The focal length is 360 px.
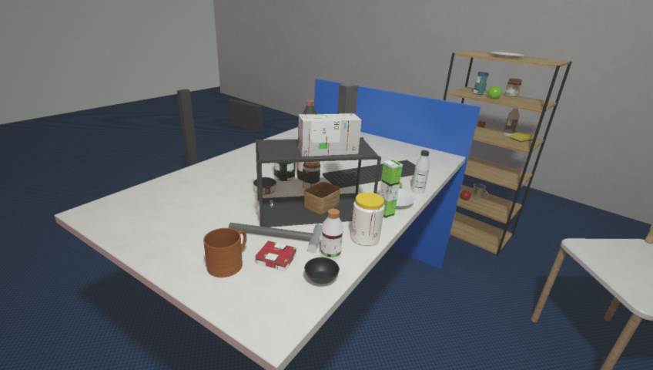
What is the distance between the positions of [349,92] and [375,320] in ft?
3.639

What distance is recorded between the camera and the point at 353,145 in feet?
3.558

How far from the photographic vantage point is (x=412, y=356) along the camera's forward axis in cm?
152.5

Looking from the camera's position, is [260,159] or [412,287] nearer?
[260,159]

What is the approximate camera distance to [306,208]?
1.219 metres

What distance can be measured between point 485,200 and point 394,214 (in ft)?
4.590

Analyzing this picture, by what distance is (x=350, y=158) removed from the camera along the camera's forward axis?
1073mm

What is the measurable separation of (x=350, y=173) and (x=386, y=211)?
335 millimetres

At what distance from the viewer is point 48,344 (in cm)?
148.6

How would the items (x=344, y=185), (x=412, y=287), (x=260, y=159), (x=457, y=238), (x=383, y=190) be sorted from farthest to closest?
(x=457, y=238) → (x=412, y=287) → (x=344, y=185) → (x=383, y=190) → (x=260, y=159)

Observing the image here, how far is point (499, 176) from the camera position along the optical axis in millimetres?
2161

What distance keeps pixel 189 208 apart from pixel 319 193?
1.456 ft

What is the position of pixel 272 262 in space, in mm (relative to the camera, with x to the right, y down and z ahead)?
(-140, 202, 937)

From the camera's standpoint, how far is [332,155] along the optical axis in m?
1.081

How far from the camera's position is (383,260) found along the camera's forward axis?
210.6cm

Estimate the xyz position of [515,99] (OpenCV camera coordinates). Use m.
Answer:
(1.071, -0.482, 2.032)

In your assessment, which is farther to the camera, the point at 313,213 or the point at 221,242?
the point at 313,213

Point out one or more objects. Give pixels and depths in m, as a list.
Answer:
- jar (310, 173): 1.315 m
- bin (321, 192): 1.291 m
- bottle (421, 173): 1.342 m
